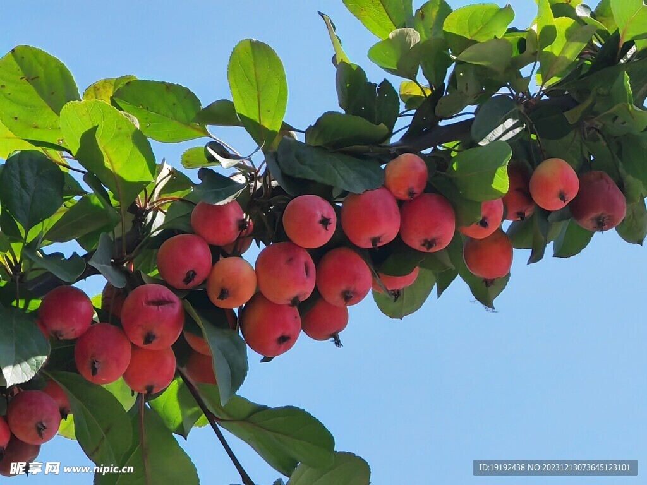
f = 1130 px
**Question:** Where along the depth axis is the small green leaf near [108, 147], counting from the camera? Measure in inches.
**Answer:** 18.2

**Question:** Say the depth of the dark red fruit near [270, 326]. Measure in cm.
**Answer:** 45.8

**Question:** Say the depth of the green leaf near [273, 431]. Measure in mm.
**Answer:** 500

